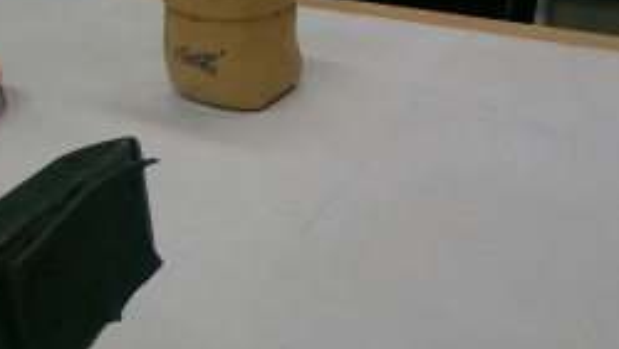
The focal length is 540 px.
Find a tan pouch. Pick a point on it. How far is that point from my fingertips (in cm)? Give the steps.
Where the fingertips would meet: at (410, 172), depth ≈ 11.2 cm
Tan pouch: at (231, 33), depth ≈ 30.0 cm
Forward = object depth - fingertip depth = 30.0 - 11.2 = 18.8 cm
Right of the fingertips ≈ -8.5 cm
Down from the fingertips ≈ -6.6 cm
Straight-line distance = √(forward² + right² + down²) = √(18.8² + (-8.5)² + (-6.6)²) = 21.7 cm
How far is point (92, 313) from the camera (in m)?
0.072
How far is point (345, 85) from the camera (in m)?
0.361
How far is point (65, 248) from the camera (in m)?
0.065
